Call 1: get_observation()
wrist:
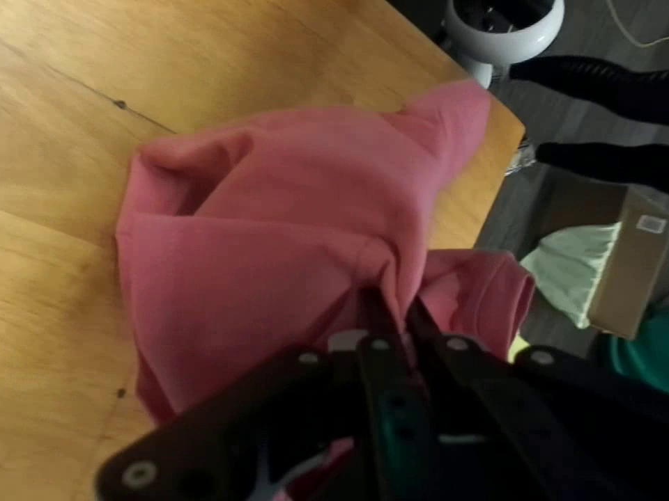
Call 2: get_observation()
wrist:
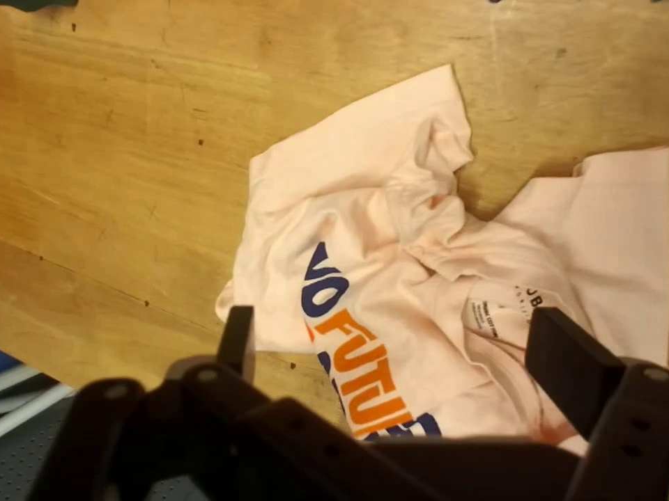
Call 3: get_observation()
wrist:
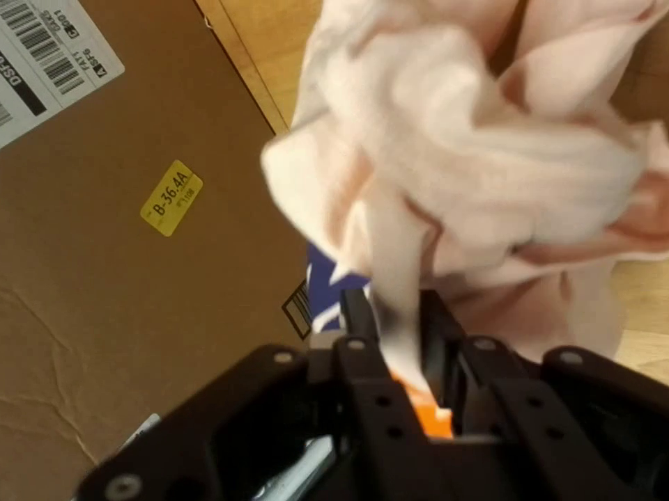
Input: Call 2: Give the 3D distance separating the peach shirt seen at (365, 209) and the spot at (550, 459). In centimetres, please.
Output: Around 24.4 centimetres.
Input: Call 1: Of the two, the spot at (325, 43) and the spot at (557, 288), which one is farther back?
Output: I think the spot at (557, 288).
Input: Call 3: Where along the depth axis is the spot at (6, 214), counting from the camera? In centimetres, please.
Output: It's about 25.9 centimetres away.
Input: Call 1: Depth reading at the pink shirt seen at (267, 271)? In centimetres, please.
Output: Roughly 16.4 centimetres from the viewpoint.
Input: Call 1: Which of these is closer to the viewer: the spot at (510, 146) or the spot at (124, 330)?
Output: Closer: the spot at (124, 330)
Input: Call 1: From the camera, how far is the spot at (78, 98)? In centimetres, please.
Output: That's 25.5 centimetres.
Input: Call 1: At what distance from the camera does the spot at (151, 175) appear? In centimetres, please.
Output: It's 25.0 centimetres away.
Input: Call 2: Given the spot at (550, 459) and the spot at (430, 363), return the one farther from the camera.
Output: It would be the spot at (430, 363).
